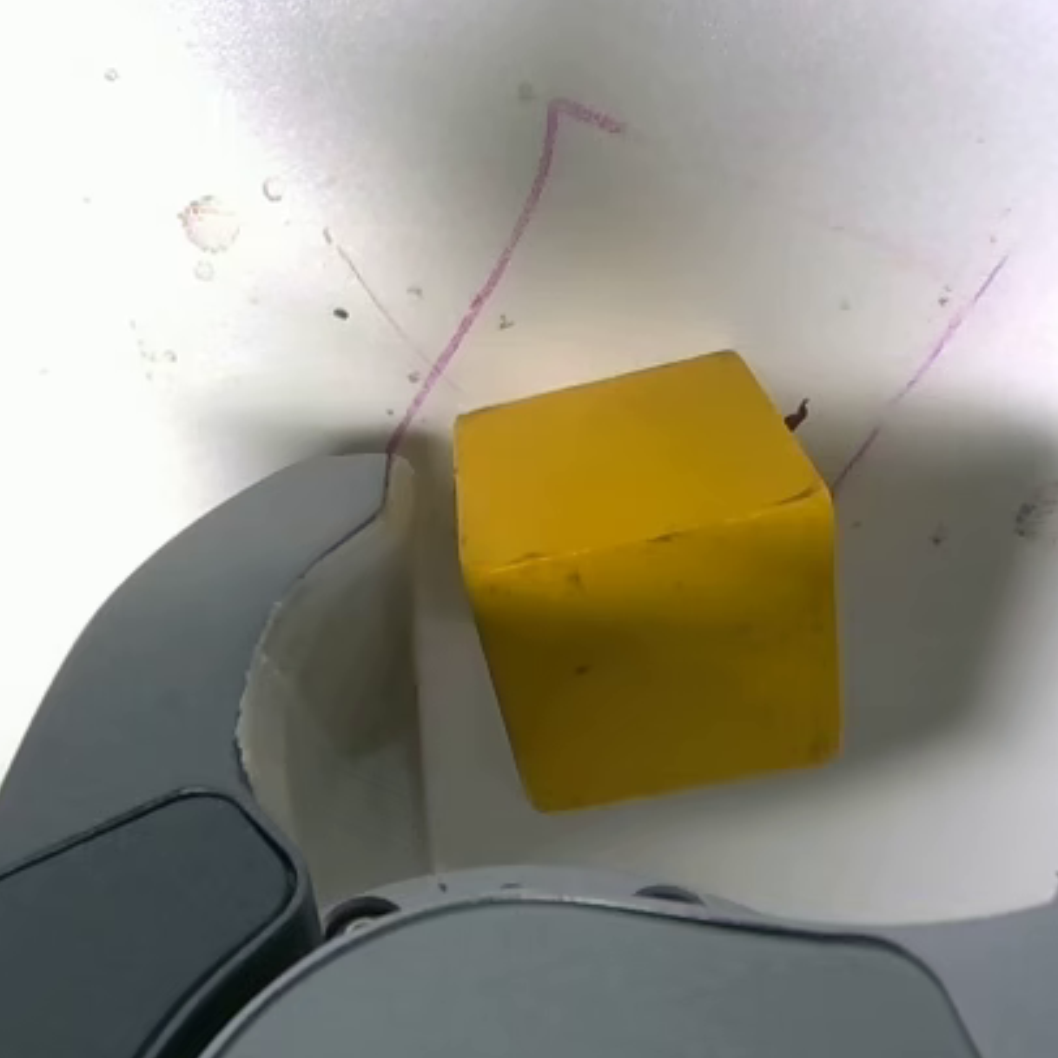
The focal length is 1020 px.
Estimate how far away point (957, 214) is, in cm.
12.9
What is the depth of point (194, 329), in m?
0.139
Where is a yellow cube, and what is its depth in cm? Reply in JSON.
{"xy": [647, 574], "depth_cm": 11.3}
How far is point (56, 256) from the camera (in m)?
0.133
